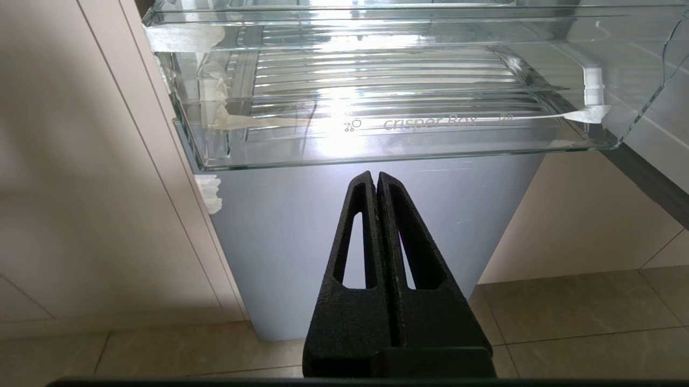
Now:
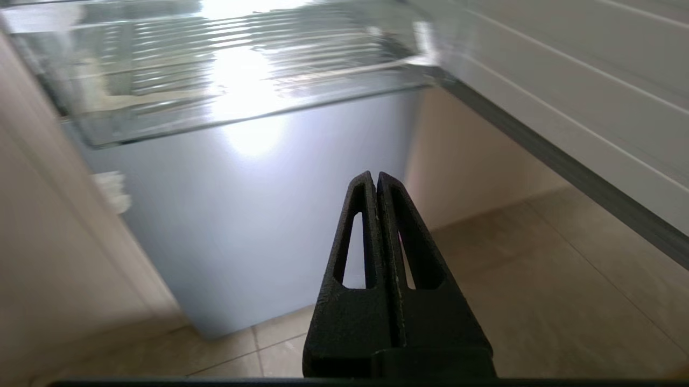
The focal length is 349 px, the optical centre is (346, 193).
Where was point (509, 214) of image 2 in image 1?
[612, 279]
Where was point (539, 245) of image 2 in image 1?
[647, 327]
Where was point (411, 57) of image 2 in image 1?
[570, 112]
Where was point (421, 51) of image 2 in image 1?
[585, 107]
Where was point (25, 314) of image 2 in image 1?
[115, 280]
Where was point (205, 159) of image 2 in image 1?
[302, 177]
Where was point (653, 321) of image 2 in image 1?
out of view
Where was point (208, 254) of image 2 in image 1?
[282, 265]
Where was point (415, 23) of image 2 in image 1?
[580, 68]
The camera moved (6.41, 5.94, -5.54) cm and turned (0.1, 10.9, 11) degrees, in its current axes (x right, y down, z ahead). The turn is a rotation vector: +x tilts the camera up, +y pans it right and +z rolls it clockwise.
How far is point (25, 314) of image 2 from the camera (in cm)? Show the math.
In image 1: (115, 280)
Lens distortion: small
With the camera's turn undone = (115, 280) rotated by (-0.1, -10.9, -11) degrees = (31, 351)
Disparity in y = 351 - 314 = 37 px
Pixels from centre = 351 - 193 = 158 px
Depth = (focal length * move down - pixels from centre * move ahead) / disparity = (349 * 5.94 - 158 * (-5.54)) / 37 = (2073.06 - (-875.32)) / 37 = 2948.38 / 37 = 79.7 cm
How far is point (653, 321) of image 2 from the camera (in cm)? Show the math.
In image 1: out of view, so can't triangulate
Depth ~ 111.3 cm
